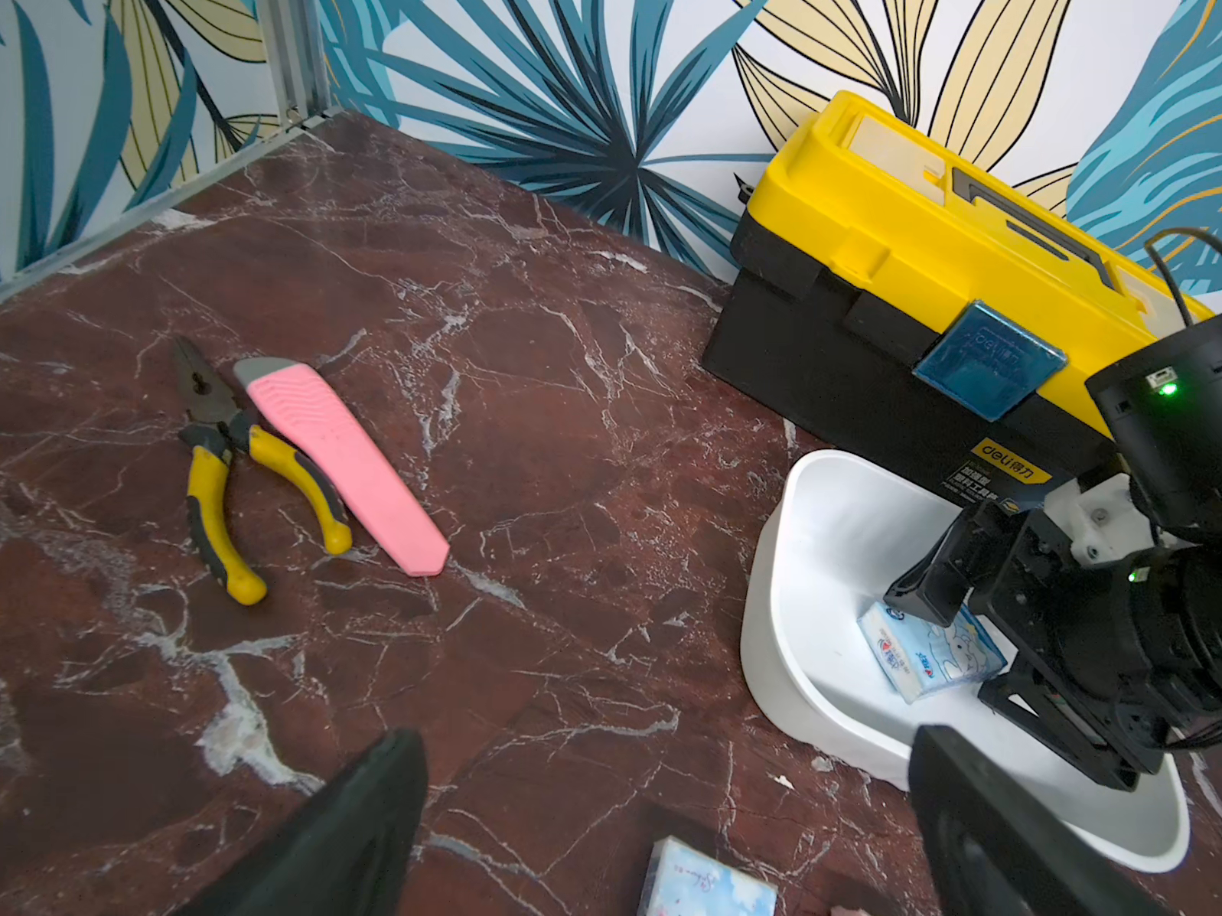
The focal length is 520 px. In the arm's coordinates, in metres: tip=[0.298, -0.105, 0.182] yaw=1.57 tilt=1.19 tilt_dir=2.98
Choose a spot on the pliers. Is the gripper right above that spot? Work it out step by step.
Pliers: at (211, 477)
Where the gripper would land: (514, 836)
Error right in the image ~ -0.168 m
Error up in the image ~ 0.128 m
Image right, in the arm's axes = (cos(yaw), sin(yaw)) = (cos(1.57), sin(1.57)) = (0.001, 1.000)
Image up, in the arm's axes = (-sin(yaw), cos(yaw)) = (-1.000, 0.001)
Move = error right * image right + error up * image up = -0.168 * (0.001, 1.000) + 0.128 * (-1.000, 0.001) = (-0.128, -0.168) m
New position = tip + move = (0.298, -0.105) + (-0.128, -0.168) = (0.170, -0.273) m
Length of the move = sqrt((-0.128)**2 + (-0.168)**2) = 0.211 m
Lined up (within 0.02 m)? 0.211 >= 0.02, so no
